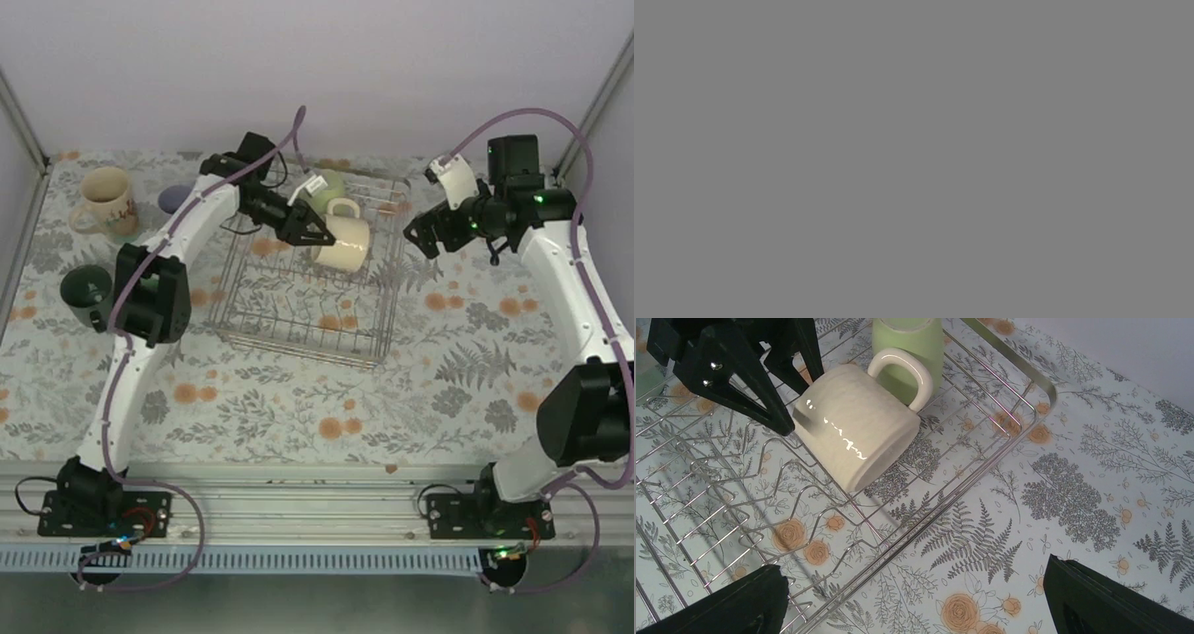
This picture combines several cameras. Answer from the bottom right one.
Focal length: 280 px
Input: Gripper frame: the green cup at <906, 333>'s up/down offset from the tool axis? (Unit: meters) Reply in plain English.
Output: 0.081 m up in the wrist view.
Input: what's the side-to-side gap from the fingers to the green cup at <906, 333>
(Unit: meters) Reply in plain English.
Output: Roughly 0.017 m left.
Input: tool tip to the cream mug at <856, 430>, in tool frame
(Unit: meters) Reply in plain English.
Output: I'd say 0.056 m left, 0.007 m up and 0.157 m forward.
Input: Ignoring left-right and up-down, how far ahead of the fingers along the approach axis is the green cup at <906, 333>? (Unit: meters) Reply in plain English.
Output: 0.218 m more.
